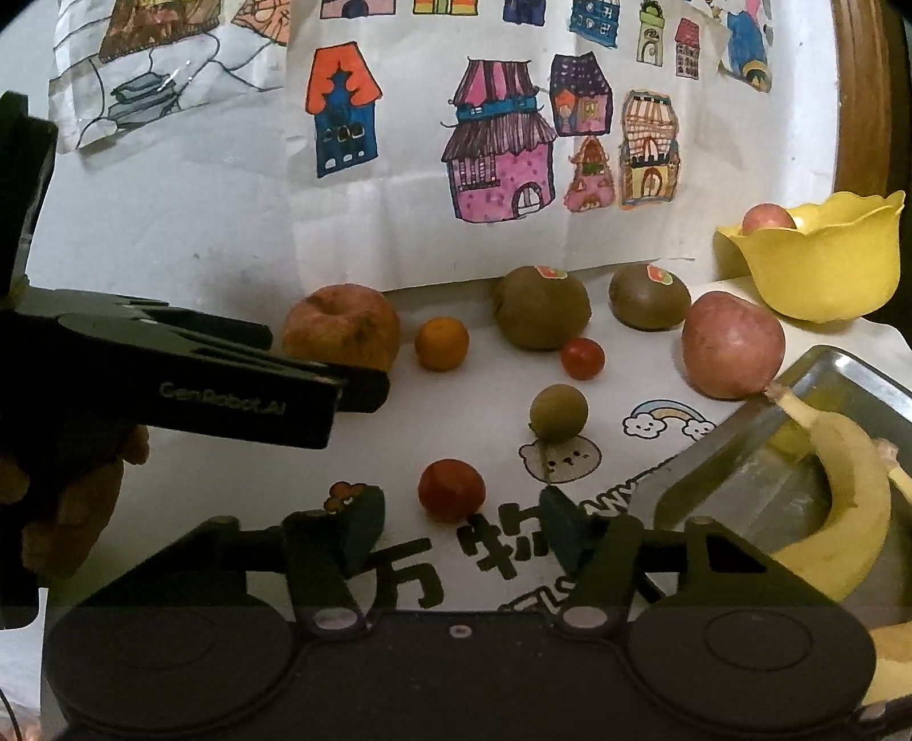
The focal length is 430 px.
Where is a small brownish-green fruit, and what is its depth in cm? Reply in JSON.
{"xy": [542, 307], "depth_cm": 25.1}
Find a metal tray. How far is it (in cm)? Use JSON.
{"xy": [739, 477], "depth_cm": 17.4}
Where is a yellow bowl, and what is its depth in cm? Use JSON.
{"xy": [802, 266], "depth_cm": 25.7}
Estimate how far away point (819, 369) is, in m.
0.240
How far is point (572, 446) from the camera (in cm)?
20.2
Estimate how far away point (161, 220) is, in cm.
18.2
